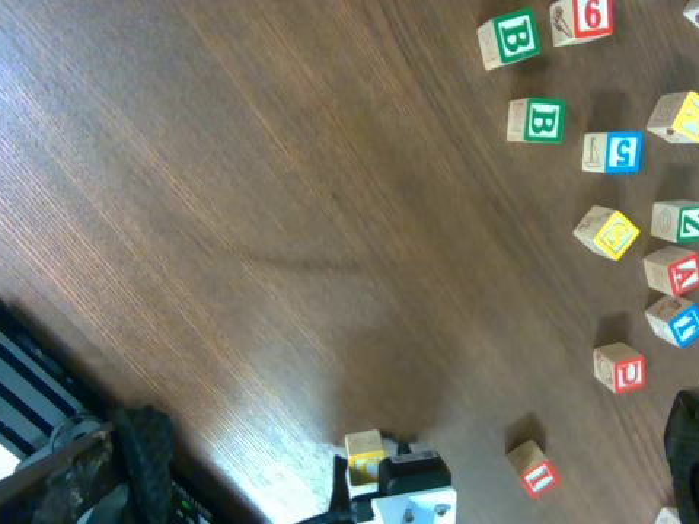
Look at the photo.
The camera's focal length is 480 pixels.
<question>For alignment with the block seen at (605, 232), would you move the gripper left or right?</question>
<answer>Right.</answer>
<question>My fingers vs the cube seen at (508, 37): how far apart, left to right? A rough figure will do.</question>
<answer>Right 71 millimeters.</answer>
<question>How far should I advance the hand so its fingertips are level with the cube seen at (508, 37)? A rough figure will do.</question>
<answer>About 284 millimeters.</answer>
